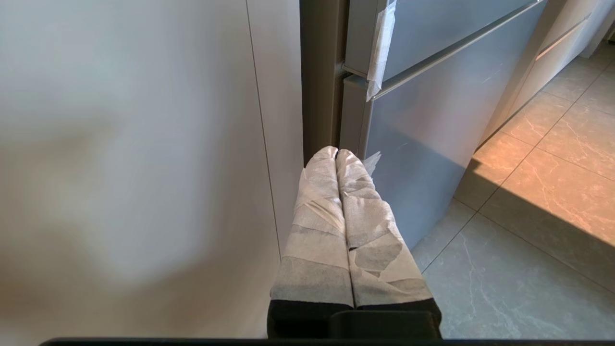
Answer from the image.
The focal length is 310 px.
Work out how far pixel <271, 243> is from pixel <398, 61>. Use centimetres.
~35.4 cm
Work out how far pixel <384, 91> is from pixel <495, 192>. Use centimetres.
~116.2 cm
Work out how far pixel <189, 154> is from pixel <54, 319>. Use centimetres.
~21.4 cm
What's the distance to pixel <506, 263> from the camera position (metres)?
~1.083 m
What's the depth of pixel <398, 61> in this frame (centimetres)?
~38.1 cm
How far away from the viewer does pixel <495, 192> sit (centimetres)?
~129.8 cm
